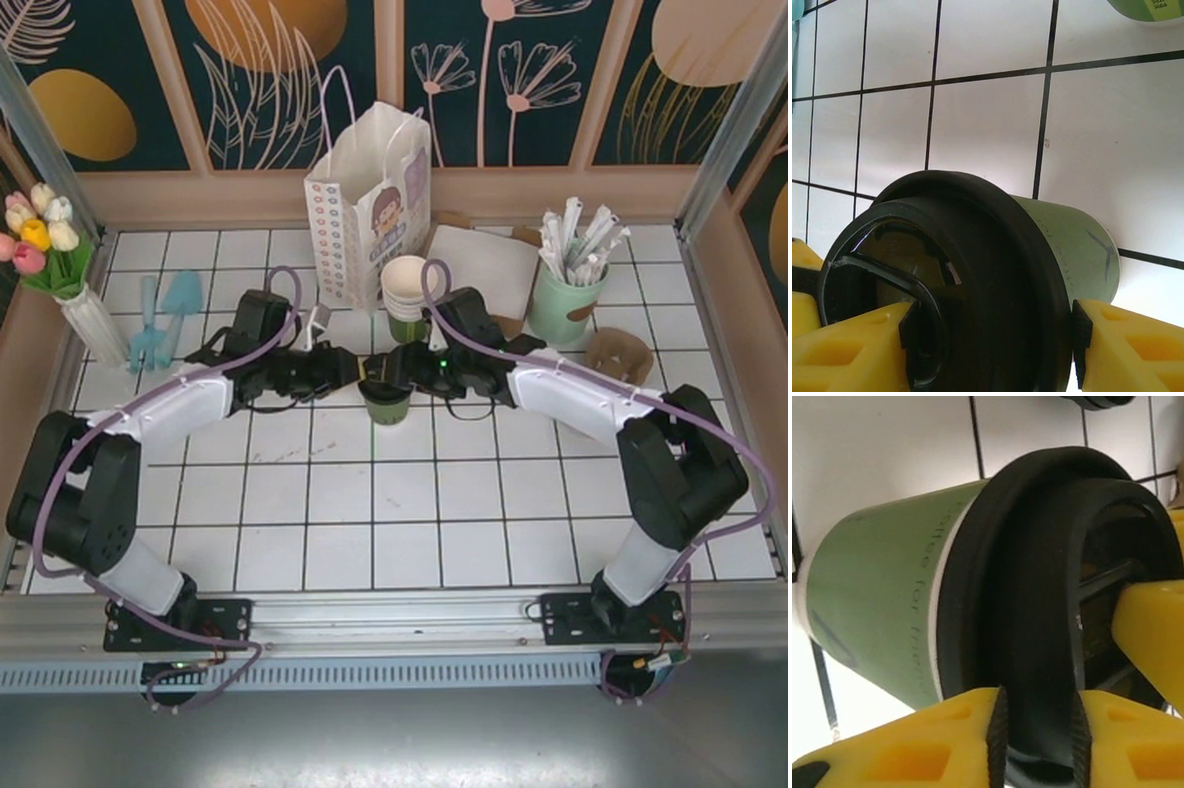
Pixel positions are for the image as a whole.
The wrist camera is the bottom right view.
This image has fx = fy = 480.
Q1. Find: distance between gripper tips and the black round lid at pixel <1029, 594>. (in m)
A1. 0.023

